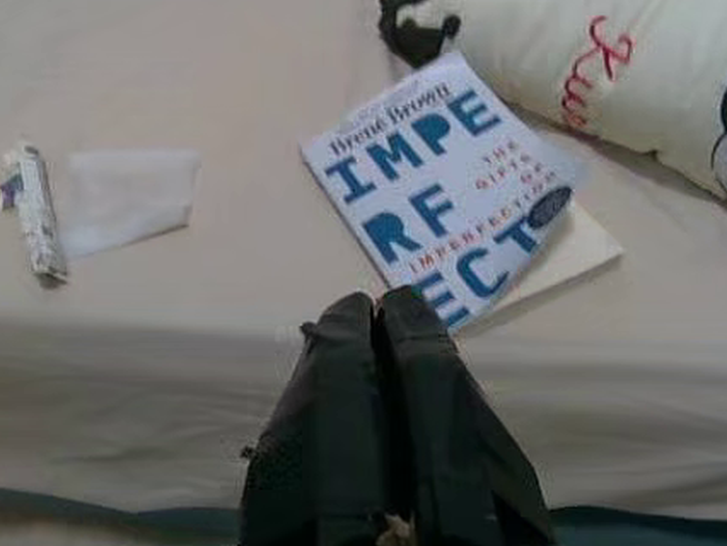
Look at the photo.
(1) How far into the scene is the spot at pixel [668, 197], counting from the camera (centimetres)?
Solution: 49.3
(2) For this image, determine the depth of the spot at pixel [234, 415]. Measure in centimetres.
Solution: 47.0
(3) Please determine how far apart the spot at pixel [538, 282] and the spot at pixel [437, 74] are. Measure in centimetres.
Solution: 17.9
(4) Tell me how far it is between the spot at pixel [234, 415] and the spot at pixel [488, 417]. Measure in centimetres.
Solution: 41.2
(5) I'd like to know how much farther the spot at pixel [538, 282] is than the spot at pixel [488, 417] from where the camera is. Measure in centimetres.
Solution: 36.7
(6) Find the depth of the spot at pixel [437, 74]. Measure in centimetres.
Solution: 51.9
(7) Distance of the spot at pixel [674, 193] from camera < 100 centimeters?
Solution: yes
